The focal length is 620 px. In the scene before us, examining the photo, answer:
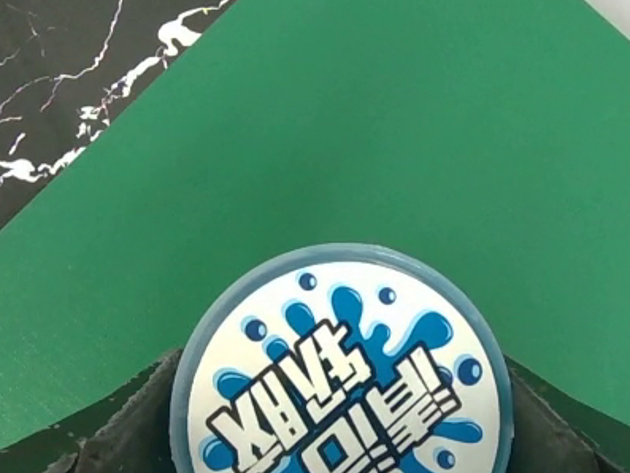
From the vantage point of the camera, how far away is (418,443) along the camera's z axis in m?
0.104

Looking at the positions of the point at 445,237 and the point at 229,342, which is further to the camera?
the point at 445,237

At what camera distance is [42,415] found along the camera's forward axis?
0.559ft

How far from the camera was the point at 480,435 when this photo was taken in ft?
0.344

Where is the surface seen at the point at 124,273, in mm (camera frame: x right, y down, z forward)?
(-54, 11, 179)

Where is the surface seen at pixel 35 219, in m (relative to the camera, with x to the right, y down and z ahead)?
(-0.080, -0.005, 0.182)

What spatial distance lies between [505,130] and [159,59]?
0.183m

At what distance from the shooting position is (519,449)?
114 mm

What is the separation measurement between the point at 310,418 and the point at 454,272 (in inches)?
3.72

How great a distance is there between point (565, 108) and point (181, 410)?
0.158 metres

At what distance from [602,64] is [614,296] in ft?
0.253

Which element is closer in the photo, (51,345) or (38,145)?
(51,345)

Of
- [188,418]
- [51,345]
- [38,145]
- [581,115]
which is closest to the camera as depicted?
[188,418]

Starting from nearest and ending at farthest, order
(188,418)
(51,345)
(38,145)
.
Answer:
(188,418) → (51,345) → (38,145)

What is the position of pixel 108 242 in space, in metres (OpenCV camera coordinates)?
(-0.059, 0.002, 0.181)

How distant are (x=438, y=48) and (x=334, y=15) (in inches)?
1.38

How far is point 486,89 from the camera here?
0.200 meters

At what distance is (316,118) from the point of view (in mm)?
194

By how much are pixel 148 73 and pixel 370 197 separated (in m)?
0.165

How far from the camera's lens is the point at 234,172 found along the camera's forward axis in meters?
0.188

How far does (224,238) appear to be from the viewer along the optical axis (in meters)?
0.183

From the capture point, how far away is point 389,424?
104 millimetres

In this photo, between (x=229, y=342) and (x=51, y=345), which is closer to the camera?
(x=229, y=342)
